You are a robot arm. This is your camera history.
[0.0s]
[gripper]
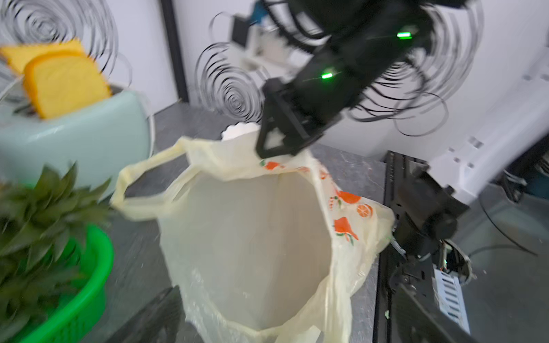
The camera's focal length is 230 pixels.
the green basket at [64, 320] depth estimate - 0.236 m
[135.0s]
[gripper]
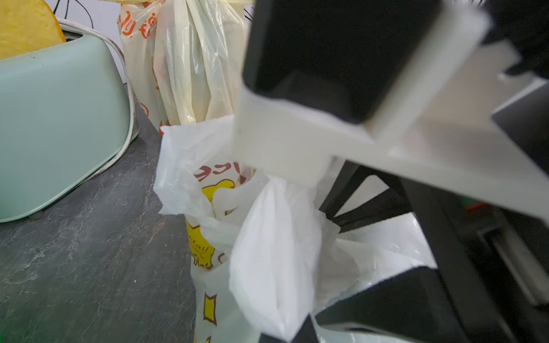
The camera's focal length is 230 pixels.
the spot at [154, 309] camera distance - 0.254 m
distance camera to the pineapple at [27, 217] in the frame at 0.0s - 0.260 m
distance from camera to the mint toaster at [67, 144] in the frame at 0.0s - 0.377 m
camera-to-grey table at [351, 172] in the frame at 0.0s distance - 0.571 m
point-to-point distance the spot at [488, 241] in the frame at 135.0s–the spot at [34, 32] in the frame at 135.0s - 0.432 m
